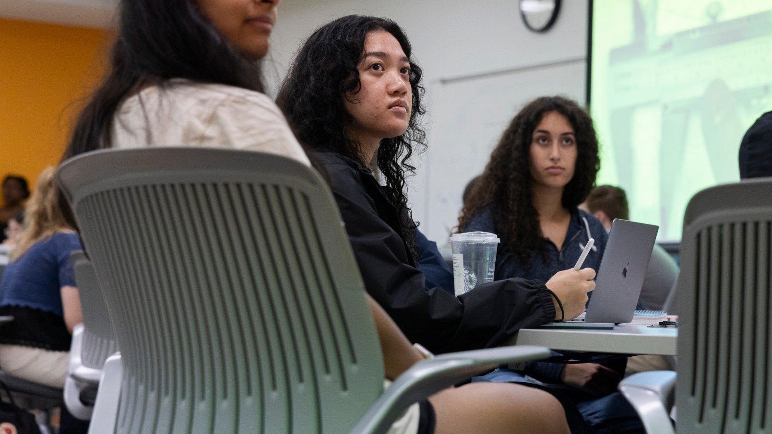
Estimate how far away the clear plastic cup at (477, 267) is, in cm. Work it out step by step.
Edges: (462, 232), (462, 294)
True size ≈ 13.0 cm
Size in pixels = 294 − 232 = 62 px
Focal length ≈ 970 px
Distance from the camera = focal length × true size ÷ size in pixels = 970 × 13.0 ÷ 62 = 203.4 cm
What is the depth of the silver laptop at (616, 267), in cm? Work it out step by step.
Edges: (633, 221), (602, 327)
True size ≈ 21.5 cm
Size in pixels = √((633 − 602)² + (327 − 221)²) = 110 px
Distance from the camera = focal length × true size ÷ size in pixels = 970 × 21.5 ÷ 110 = 189.6 cm
